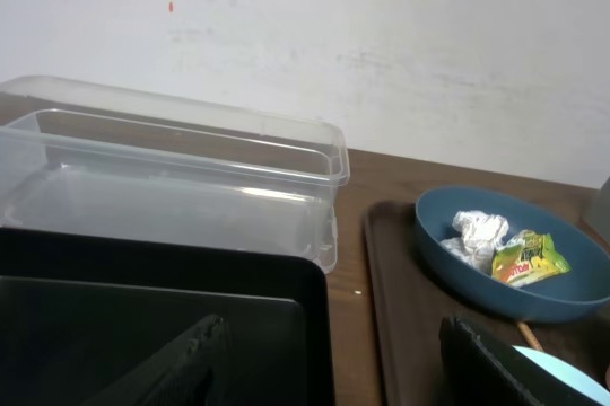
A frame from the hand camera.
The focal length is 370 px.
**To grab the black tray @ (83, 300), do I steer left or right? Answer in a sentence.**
Relative to my fingers, the black tray @ (83, 300) is on my left.

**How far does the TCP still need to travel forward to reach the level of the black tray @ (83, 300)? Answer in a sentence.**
Depth-wise, along the approach, the black tray @ (83, 300) lies in front of the fingers by 0.143 meters.

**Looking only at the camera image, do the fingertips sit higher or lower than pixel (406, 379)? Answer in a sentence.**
In the camera image, the fingertips appear higher than pixel (406, 379).

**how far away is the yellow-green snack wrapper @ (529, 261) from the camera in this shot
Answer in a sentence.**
The distance from the camera to the yellow-green snack wrapper @ (529, 261) is 0.385 meters.

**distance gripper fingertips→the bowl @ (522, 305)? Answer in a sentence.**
The separation between the fingertips and the bowl @ (522, 305) measures 0.269 meters.

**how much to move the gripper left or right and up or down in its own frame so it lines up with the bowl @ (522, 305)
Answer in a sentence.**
The gripper should go 0.159 meters to the right and 0.139 meters down.

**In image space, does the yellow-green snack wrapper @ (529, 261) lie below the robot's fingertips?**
No.

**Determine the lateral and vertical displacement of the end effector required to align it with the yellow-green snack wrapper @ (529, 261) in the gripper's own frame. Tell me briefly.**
Move 0.207 meters to the right and 0.152 meters down.

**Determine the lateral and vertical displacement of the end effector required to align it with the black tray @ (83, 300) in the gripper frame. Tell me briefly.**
You'd move 0.188 meters to the left and 0.114 meters down.

